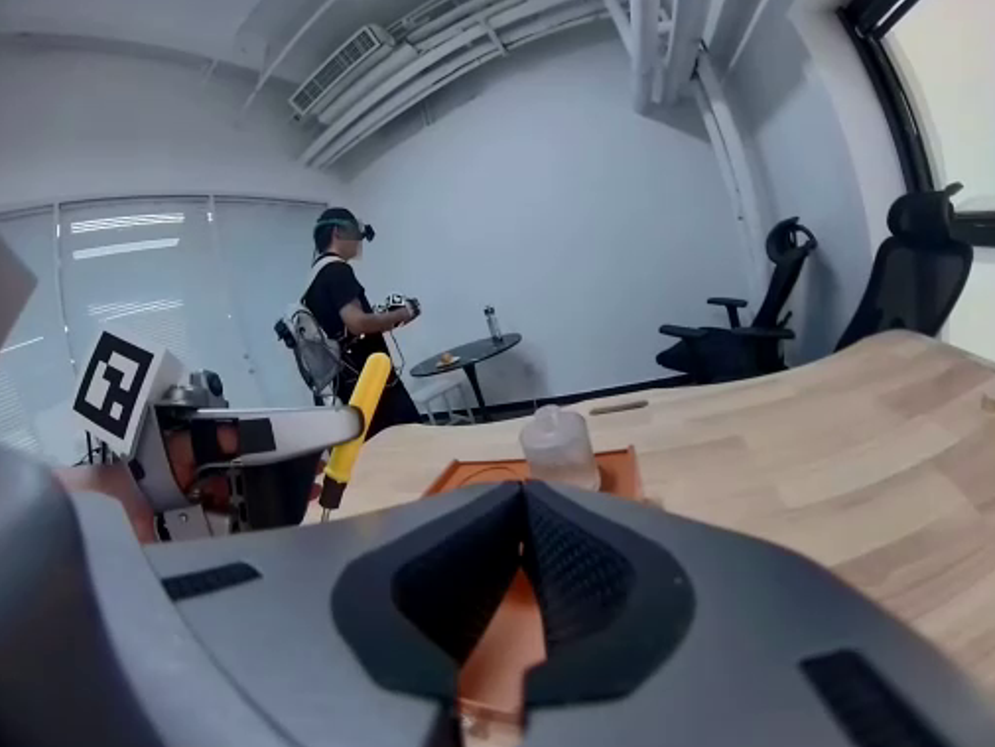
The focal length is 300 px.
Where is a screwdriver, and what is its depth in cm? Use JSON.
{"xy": [359, 399], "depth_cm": 19.1}
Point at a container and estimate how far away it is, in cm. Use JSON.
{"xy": [556, 446], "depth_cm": 25.7}
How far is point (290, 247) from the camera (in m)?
1.98
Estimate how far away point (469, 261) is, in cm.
227.6
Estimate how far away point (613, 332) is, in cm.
205.2
